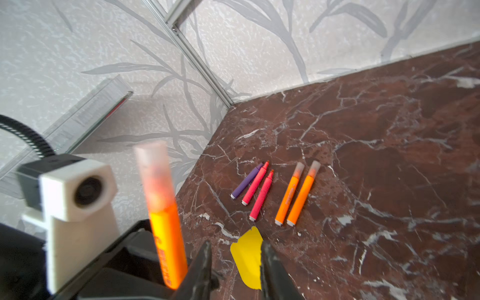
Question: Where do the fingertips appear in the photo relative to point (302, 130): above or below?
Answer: In the photo, the fingertips are below point (302, 130).

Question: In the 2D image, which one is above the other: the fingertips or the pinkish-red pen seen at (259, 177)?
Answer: In the 2D image, the pinkish-red pen seen at (259, 177) is above the fingertips.

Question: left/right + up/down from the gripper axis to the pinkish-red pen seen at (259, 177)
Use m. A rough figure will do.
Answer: Move the gripper 0.07 metres to the right and 0.16 metres down.

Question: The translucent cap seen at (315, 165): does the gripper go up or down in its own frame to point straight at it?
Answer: It's down.

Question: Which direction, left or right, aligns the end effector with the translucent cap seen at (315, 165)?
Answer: Easy: right.

